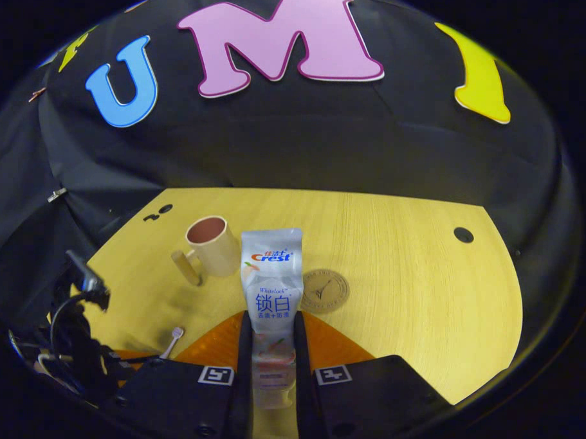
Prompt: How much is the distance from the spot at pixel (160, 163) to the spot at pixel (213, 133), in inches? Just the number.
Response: 9.9

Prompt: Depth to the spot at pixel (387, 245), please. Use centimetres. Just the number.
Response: 36.3

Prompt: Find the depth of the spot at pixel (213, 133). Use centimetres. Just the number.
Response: 45.5

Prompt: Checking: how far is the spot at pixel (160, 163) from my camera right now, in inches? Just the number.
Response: 21.8

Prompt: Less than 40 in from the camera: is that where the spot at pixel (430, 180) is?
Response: yes

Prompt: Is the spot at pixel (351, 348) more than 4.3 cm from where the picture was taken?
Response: yes

